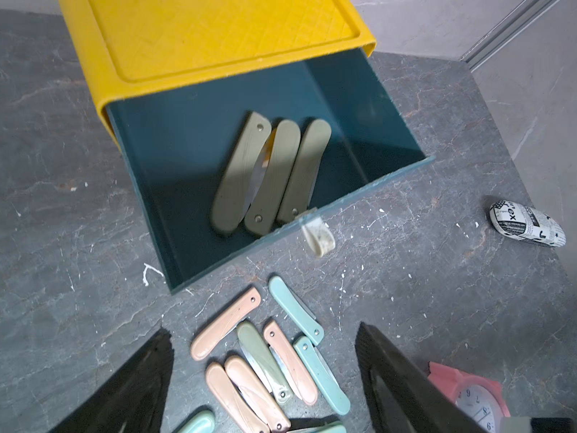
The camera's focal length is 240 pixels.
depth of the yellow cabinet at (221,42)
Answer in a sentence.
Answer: The yellow cabinet at (221,42) appears at a camera distance of 13.4 centimeters.
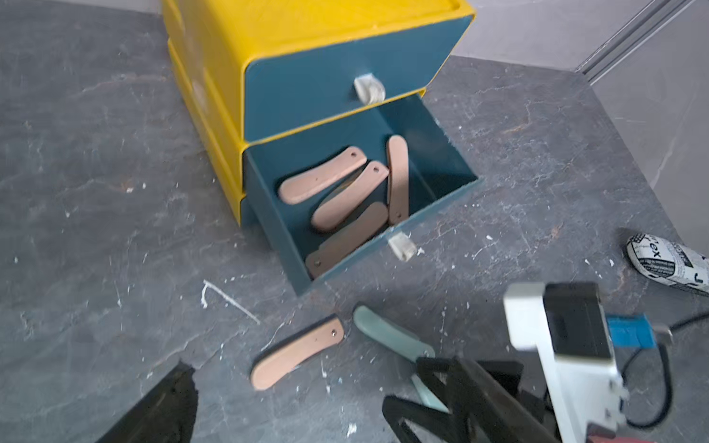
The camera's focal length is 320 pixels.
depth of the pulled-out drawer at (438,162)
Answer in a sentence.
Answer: The pulled-out drawer at (438,162) appears at a camera distance of 32.6 centimeters.
